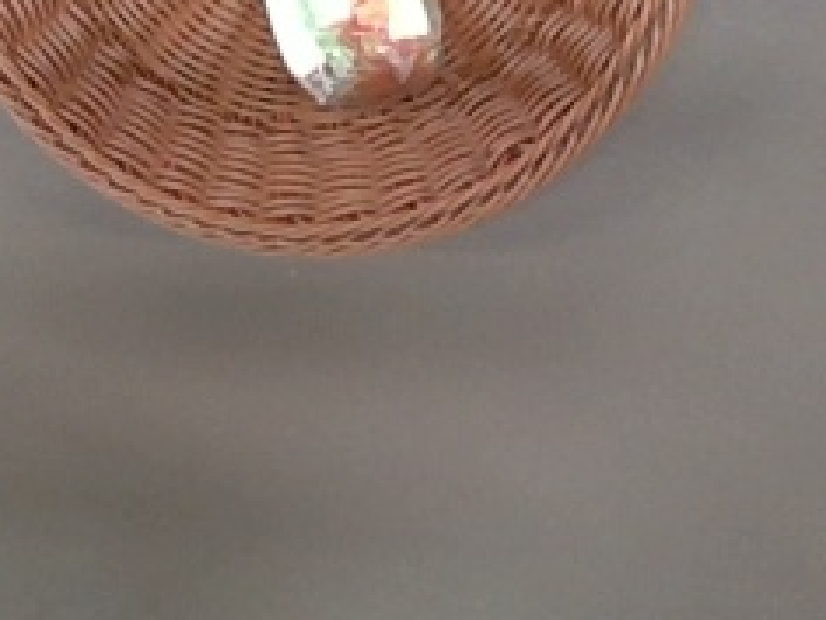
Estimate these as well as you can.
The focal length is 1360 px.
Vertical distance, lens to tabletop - 21.5 in
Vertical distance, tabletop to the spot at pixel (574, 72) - 1.5 in
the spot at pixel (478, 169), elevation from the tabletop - 1.7 in
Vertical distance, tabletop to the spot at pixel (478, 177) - 1.9 in
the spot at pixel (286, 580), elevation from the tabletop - 0.0 in
